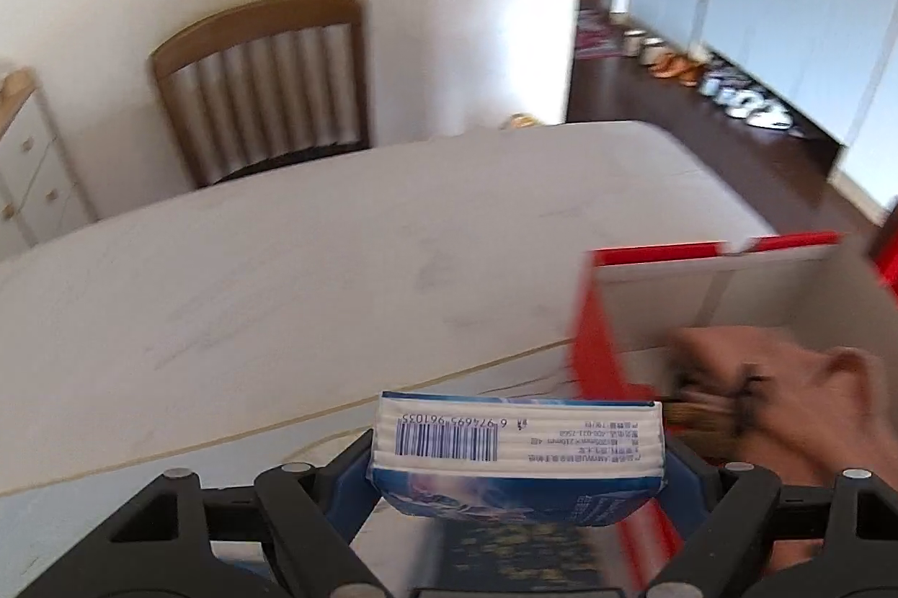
How long is the blue tissue pack seen at (518, 457) please (centimeters)? Reply in plain English. -> I'd put the blue tissue pack seen at (518, 457) at 6.6 centimeters.
